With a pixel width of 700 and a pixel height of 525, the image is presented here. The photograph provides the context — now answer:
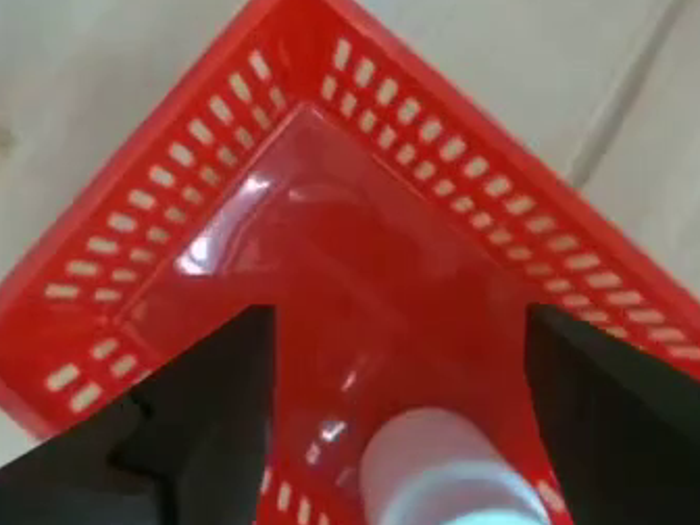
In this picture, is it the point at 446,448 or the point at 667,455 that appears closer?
the point at 667,455

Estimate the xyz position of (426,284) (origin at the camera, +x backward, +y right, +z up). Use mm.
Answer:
(-201, 22, -6)

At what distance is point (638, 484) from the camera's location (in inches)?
3.01

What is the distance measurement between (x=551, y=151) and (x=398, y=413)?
0.091m

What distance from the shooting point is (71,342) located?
0.167 meters

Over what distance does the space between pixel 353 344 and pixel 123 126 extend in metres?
0.093

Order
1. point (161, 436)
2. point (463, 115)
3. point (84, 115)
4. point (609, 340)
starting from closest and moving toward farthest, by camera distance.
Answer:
1. point (161, 436)
2. point (609, 340)
3. point (463, 115)
4. point (84, 115)

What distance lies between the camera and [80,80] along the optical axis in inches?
7.69

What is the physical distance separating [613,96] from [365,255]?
91 millimetres

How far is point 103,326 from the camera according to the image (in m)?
0.187

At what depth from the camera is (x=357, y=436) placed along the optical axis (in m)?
0.201

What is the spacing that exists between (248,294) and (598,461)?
12.9 cm

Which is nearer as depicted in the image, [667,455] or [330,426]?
[667,455]

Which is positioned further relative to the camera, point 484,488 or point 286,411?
point 286,411

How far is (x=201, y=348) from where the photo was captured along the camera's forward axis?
8.7cm

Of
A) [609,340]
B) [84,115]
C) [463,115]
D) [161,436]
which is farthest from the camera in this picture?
[84,115]

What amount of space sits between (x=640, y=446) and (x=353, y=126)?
135 mm

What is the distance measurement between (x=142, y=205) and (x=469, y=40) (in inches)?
4.30

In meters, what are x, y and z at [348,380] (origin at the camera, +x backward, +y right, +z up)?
(-0.201, 0.000, -0.034)

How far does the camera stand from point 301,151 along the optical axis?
197 mm

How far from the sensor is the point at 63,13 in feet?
0.638

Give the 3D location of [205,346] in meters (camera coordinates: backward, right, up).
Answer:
(-0.087, -0.018, -0.011)

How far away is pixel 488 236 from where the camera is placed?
193 mm
